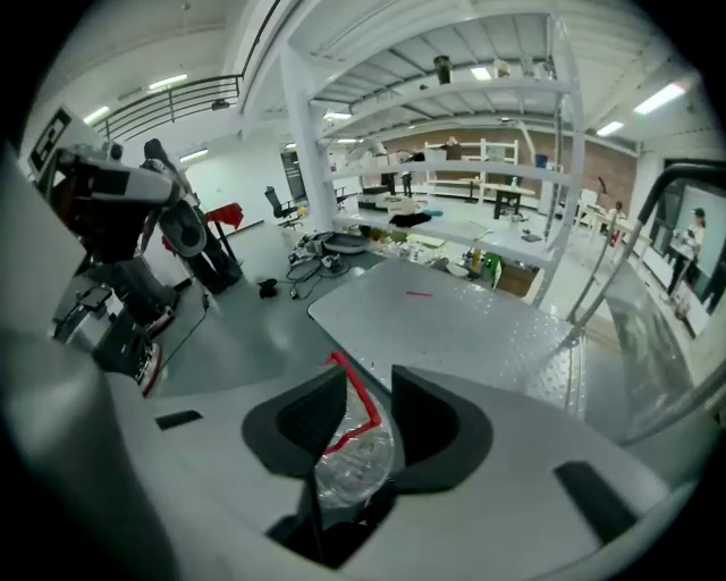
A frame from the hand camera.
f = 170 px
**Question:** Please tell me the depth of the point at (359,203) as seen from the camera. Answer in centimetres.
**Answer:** 189.3 centimetres.

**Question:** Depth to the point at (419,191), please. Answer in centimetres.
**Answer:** 593.3 centimetres.

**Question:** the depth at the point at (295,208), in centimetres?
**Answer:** 404.5 centimetres.

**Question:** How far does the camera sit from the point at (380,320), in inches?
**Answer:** 25.7 inches.

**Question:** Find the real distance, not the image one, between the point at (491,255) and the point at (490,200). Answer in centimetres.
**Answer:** 471.8 centimetres.

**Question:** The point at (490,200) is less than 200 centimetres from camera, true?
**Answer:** Nope.

